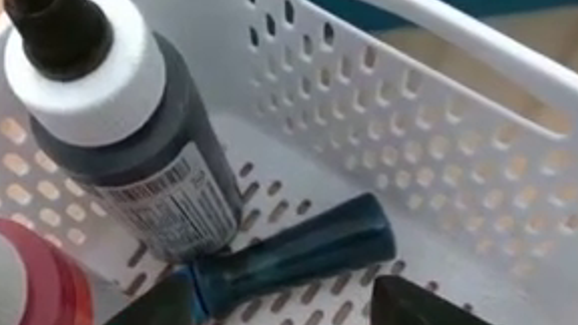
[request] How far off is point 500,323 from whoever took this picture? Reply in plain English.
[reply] Along the camera's viewing axis, point 500,323 is 18.5 cm out.
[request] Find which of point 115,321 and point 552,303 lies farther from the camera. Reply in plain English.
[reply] Between point 115,321 and point 552,303, the greater distance from the camera belongs to point 552,303.
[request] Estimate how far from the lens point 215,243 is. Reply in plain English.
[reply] Seen from the camera, point 215,243 lies at a depth of 18.1 cm.
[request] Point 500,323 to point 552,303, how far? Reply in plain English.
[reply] Point 500,323 and point 552,303 sit about 1.5 cm from each other.
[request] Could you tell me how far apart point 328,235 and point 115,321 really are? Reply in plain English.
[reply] The estimated distance from point 115,321 to point 328,235 is 10.3 cm.
